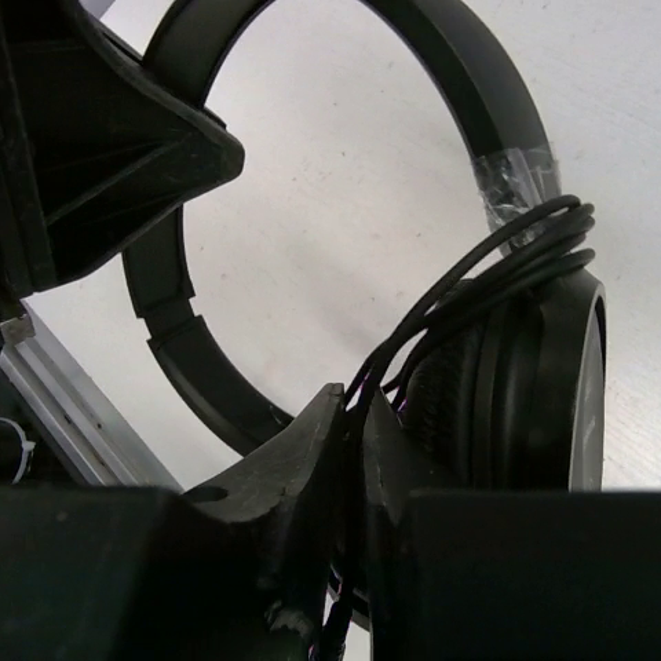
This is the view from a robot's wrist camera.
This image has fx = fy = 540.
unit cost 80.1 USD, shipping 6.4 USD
Prompt: Would the hand remain short of the headband at (477, 81) following a 1 cm forward move along its axis?
Response: yes

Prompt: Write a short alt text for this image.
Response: Wrist camera view of a gripper over black over-ear headphones on a white surface.

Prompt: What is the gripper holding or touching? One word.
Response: Cable

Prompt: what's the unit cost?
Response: The unit cost is 80.1 USD.

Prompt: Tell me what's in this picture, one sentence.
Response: A dark gripper's jaws are closed around the bundled cord of a black headset with clear tape on its band, lying on a pale surface.

